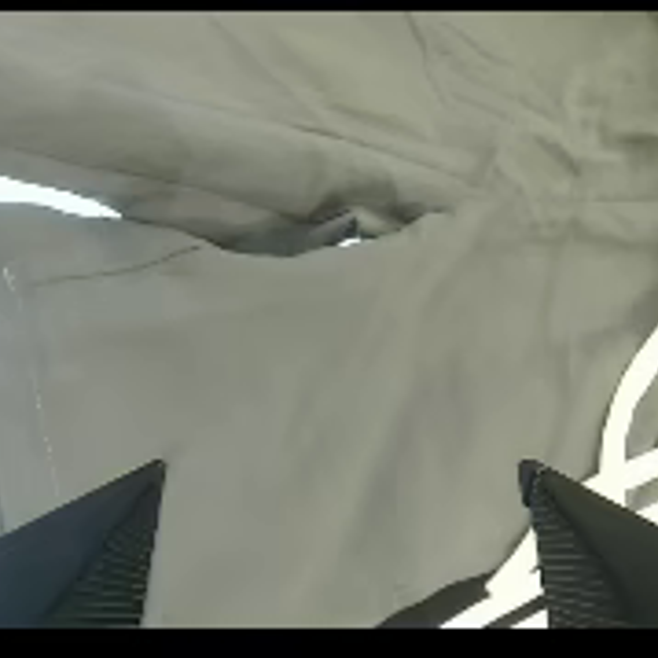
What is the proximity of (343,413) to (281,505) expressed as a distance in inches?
1.89

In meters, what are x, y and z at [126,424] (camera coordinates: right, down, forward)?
(-0.077, 0.036, 0.335)

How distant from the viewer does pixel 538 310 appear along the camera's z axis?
17.06 inches

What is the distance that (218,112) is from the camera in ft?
1.223

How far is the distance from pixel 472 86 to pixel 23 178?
22.6 cm

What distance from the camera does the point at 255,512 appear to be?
1.152 feet

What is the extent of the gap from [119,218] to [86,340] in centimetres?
5.1

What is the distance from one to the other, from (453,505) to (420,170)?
0.155m

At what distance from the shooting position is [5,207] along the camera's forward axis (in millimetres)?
329

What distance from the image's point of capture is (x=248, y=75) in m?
0.389

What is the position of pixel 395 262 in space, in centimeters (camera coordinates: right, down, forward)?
(3.0, -3.0, 40.1)

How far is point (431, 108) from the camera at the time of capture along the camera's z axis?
42.8cm

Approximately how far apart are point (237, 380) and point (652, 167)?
10.57 inches

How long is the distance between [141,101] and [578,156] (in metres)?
0.231

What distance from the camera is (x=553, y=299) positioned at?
43.8 cm

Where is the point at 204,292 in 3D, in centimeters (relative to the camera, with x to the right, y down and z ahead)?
(-5.1, -1.5, 35.7)

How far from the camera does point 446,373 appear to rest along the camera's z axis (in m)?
0.405

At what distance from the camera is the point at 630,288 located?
18.10 inches
